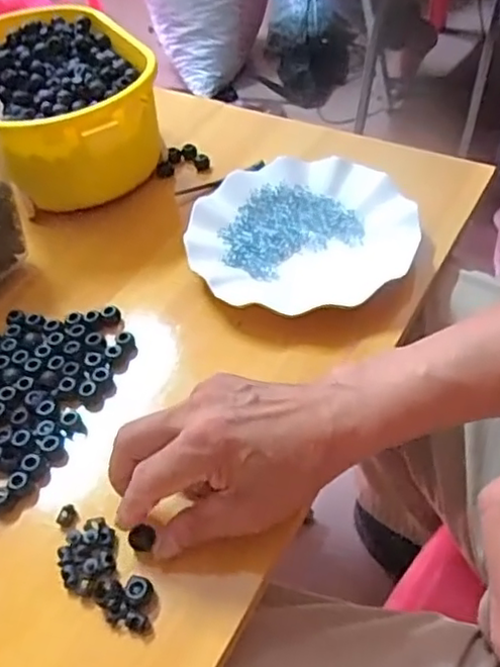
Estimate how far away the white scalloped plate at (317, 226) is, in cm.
53.1
